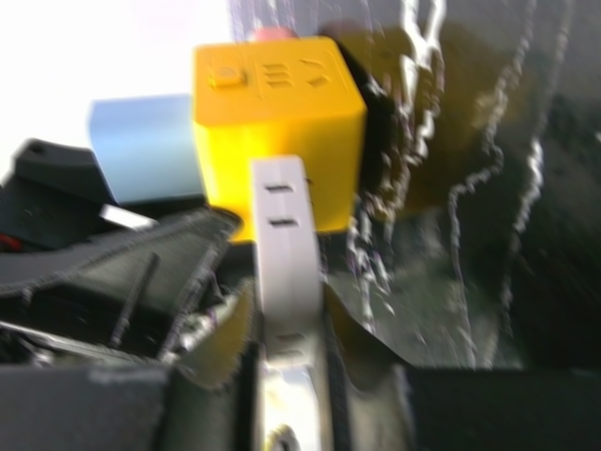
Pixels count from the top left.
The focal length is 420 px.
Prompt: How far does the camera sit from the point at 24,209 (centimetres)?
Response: around 21.2 centimetres

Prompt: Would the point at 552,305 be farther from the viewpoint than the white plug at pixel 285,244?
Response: no

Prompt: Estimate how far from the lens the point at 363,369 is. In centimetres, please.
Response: around 7.4 centimetres

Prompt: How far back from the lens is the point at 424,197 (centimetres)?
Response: around 12.7 centimetres

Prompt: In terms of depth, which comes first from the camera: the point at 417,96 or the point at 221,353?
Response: the point at 221,353

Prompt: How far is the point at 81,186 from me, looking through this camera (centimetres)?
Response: around 22.9 centimetres

